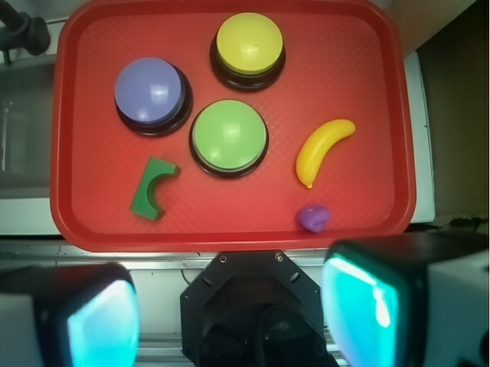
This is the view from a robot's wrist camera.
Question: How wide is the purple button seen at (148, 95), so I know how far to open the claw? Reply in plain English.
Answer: Roughly 69 millimetres.

